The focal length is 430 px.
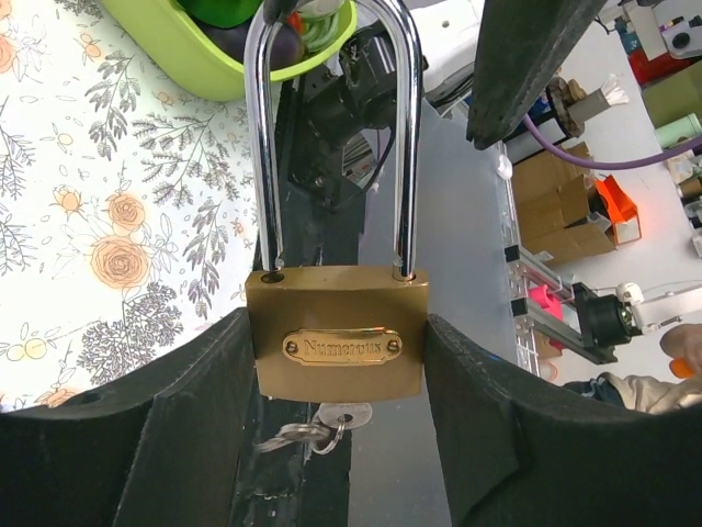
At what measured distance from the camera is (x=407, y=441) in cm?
46.9

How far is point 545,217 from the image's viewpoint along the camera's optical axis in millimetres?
2152

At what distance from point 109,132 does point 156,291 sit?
0.131 metres

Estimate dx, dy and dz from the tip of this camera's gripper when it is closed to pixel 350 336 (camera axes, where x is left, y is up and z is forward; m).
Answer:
(-0.004, -0.004, -0.014)

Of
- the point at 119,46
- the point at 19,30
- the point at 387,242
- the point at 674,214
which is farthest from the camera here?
the point at 674,214

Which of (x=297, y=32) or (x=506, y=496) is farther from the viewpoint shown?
(x=297, y=32)

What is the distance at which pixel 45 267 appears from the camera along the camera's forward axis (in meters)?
0.277

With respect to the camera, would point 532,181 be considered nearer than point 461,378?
No

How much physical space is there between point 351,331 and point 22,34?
349 millimetres

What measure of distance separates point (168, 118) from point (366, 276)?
319mm

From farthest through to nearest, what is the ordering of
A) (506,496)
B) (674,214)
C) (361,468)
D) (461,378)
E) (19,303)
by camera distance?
1. (674,214)
2. (361,468)
3. (19,303)
4. (461,378)
5. (506,496)

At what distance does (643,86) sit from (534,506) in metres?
3.043

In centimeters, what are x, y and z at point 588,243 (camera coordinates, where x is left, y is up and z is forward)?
(-121.2, 12.0, 210.4)

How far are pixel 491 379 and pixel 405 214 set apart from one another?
0.177 feet

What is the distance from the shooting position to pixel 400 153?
0.386 ft

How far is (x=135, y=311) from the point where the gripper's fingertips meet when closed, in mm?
217

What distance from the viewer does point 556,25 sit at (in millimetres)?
100

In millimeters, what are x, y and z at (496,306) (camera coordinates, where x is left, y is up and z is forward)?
(-255, -65, 711)

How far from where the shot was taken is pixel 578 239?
6.861ft

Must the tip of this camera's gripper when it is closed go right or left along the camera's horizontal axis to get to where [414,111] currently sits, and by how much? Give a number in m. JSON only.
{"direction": "right", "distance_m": 0.020}

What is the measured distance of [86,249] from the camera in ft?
0.975

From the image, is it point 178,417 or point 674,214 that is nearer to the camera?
point 178,417

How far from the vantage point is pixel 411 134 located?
11.5 centimetres

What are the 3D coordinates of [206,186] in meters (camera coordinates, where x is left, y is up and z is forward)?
(0.121, 0.072, 0.383)

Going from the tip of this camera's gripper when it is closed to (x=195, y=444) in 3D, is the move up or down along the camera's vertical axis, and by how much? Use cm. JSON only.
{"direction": "down", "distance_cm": 1.7}

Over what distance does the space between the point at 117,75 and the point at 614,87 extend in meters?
2.538

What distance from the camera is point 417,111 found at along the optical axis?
0.372 ft
